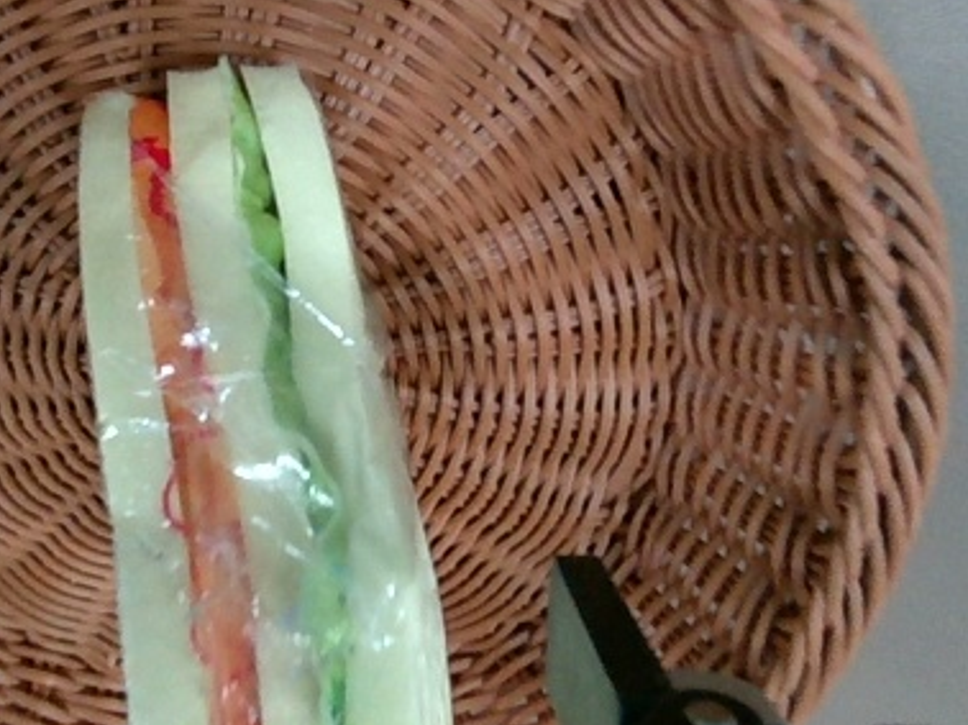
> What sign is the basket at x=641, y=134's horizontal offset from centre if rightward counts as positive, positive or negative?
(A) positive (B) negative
(A)
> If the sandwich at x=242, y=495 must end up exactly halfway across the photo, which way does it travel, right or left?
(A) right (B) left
(A)
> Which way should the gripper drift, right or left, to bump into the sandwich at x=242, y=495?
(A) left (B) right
(A)
